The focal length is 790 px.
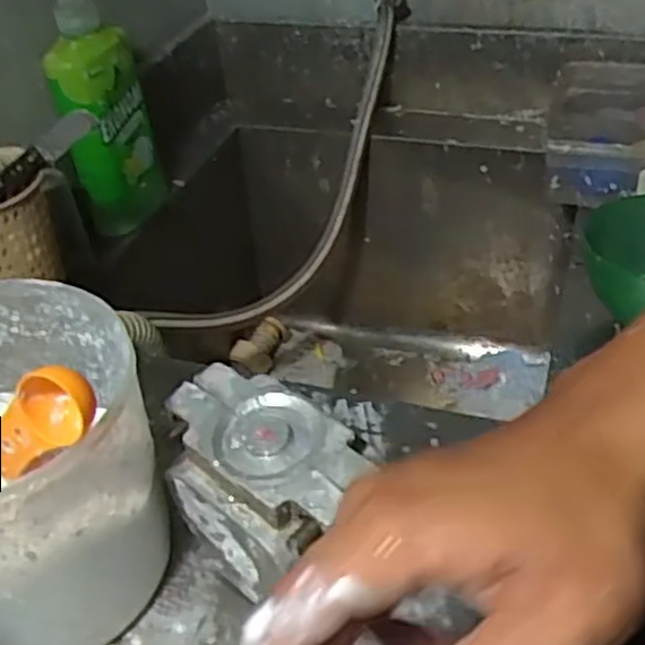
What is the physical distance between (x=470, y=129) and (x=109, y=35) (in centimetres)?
39.8

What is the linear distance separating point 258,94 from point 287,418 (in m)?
0.64

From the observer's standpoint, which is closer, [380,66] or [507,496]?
[507,496]

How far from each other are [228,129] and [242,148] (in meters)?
0.04

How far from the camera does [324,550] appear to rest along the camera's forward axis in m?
0.24

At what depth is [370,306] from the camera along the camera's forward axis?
101.6 cm

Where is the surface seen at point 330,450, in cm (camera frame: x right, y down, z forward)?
(0.4, 6.3, 39.1)

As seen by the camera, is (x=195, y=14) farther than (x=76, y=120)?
Yes

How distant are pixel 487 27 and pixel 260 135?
0.27 metres

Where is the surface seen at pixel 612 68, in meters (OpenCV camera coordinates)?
(0.301, -0.263, 0.813)

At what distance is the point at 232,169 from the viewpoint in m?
0.91

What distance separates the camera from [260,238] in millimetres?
1015

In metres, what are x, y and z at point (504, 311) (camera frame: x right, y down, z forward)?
(0.222, -0.013, 0.967)

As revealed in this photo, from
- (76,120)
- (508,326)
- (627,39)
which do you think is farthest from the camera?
(508,326)

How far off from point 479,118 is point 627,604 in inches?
29.03

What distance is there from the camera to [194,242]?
1.01 metres

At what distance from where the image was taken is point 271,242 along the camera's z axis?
1023 mm

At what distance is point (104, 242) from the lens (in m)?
0.74

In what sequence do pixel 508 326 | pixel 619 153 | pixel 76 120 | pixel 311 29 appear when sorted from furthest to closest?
pixel 508 326 > pixel 311 29 > pixel 619 153 > pixel 76 120

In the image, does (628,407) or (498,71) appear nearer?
(628,407)

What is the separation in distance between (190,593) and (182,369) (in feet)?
0.62

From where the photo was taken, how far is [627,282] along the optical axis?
1.749ft

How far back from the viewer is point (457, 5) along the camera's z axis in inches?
34.15
